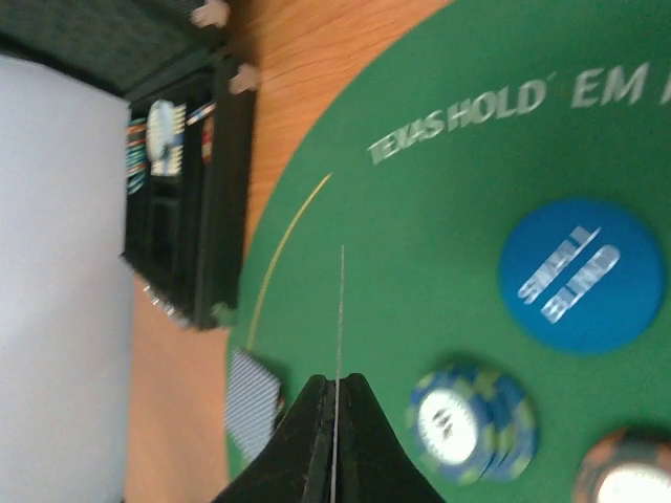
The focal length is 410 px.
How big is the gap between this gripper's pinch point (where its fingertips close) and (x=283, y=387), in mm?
190

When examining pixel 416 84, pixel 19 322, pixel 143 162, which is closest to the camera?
pixel 416 84

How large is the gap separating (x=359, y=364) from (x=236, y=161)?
17.9cm

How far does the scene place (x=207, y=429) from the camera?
391 millimetres

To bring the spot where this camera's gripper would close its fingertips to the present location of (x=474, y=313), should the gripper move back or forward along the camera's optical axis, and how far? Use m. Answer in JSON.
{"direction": "forward", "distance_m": 0.064}

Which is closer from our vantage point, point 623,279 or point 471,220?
point 623,279

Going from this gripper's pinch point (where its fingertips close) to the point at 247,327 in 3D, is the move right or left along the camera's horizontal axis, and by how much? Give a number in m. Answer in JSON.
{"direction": "left", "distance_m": 0.069}

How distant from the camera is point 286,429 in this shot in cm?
6.4

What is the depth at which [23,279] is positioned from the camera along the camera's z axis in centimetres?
58.4

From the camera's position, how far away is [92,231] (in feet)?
2.057

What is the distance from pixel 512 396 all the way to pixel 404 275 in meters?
0.068

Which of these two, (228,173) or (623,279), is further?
(228,173)

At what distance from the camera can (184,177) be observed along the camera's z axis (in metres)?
0.372

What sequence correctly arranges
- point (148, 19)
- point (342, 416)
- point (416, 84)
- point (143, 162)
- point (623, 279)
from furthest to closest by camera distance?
point (143, 162) → point (148, 19) → point (416, 84) → point (623, 279) → point (342, 416)

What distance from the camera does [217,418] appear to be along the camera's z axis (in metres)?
0.370

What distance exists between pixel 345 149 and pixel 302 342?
0.120 meters

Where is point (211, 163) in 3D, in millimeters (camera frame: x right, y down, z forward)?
(-91, -63, 298)

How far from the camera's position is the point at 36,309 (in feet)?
1.965

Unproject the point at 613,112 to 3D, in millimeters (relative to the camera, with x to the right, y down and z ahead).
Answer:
(83, -41, 121)

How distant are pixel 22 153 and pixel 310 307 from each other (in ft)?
1.798

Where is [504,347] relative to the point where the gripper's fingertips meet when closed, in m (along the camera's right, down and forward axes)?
(0.061, 0.001, 0.054)

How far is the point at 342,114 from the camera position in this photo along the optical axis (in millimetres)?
226

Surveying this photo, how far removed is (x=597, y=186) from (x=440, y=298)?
0.072 m

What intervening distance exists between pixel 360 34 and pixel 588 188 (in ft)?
0.477

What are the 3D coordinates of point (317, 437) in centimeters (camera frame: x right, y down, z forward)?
(-0.3, 3.0, 6.6)

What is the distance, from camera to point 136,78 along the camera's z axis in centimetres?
43.9

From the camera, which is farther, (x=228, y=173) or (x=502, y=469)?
(x=228, y=173)
